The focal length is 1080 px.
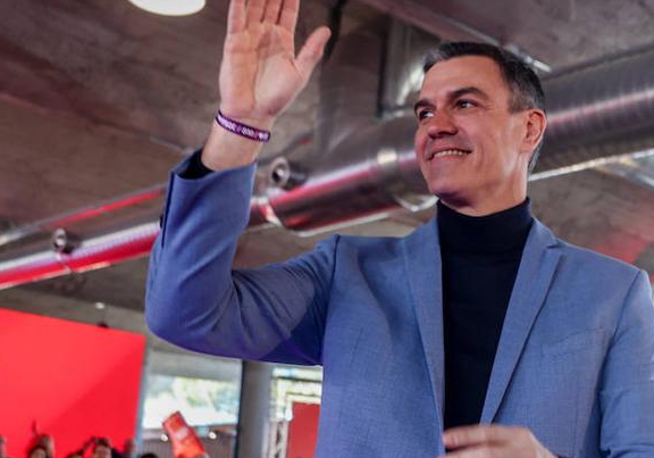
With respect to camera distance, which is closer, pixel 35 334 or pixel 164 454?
pixel 35 334

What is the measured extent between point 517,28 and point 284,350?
6.36 meters

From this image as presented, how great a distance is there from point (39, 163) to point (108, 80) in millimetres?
3332

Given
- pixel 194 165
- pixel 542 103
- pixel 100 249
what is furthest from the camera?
pixel 100 249

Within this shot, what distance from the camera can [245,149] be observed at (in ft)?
4.10

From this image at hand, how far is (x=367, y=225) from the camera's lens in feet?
43.3

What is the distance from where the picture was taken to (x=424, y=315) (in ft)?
4.47

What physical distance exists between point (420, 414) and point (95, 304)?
18144 millimetres

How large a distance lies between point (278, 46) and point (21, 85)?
312 inches

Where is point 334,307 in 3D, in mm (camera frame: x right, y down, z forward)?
(9, 104, 1434)

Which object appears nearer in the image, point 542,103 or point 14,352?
point 542,103

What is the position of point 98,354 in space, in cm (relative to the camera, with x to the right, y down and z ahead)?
(-312, 170, 1449)

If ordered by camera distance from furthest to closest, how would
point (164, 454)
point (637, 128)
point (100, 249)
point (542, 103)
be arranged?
point (164, 454), point (100, 249), point (637, 128), point (542, 103)

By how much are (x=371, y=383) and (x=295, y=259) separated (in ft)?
0.80

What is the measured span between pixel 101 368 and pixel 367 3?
329 inches

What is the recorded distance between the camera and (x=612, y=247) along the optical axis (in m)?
13.0

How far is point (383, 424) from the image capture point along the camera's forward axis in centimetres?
130

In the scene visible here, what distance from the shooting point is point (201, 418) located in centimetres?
3031

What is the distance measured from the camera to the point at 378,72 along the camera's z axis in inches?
317

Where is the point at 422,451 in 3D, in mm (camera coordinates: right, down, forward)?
(113, 263, 1272)

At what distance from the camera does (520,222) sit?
4.89 feet

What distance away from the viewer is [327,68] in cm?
825

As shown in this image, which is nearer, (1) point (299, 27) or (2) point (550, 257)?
(2) point (550, 257)
